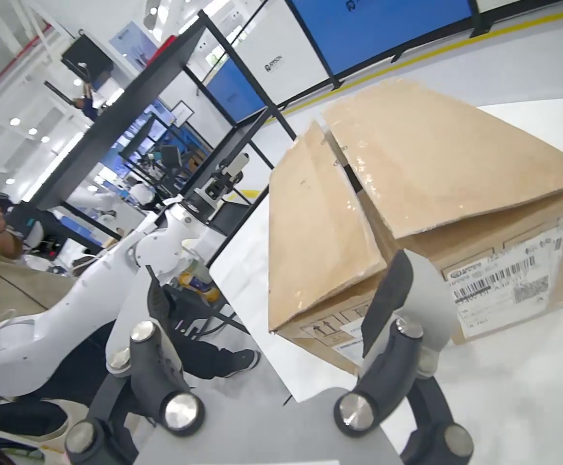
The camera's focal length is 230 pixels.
Give the depth of point [414, 212] relative to the camera. Answer in cm. Use a full sentence.
The camera depth at point [414, 212] is 17 cm.

I'd like to know how much farther point [331, 13] is than point [389, 183] from where the camera is. Answer in cm. Use a full sentence.
The additional distance from the camera to point [331, 13], beyond point [389, 183], is 201 cm.

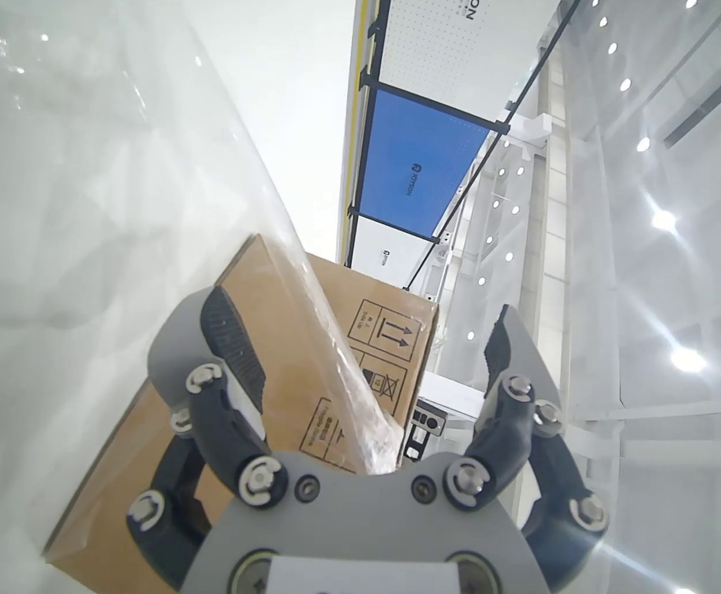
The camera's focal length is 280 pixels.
Give the depth of point [348, 115] relative to the camera. Answer in cm. Use a full sentence.
The camera depth at point [348, 115] is 205 cm.

I'd like to know how much farther point [563, 385] is than point [661, 287] from where the camera is. Answer in cm. Use a full sentence.
The additional distance from the camera to point [563, 385], beyond point [661, 287], is 171 cm.

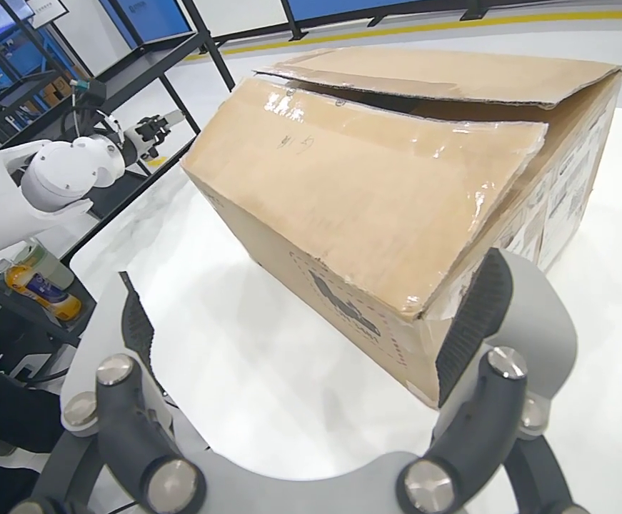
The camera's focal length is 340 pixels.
Give the depth of point [276, 439] relative to the camera. Answer in cm. Use a full sentence.
The camera depth at point [276, 439] is 32 cm.

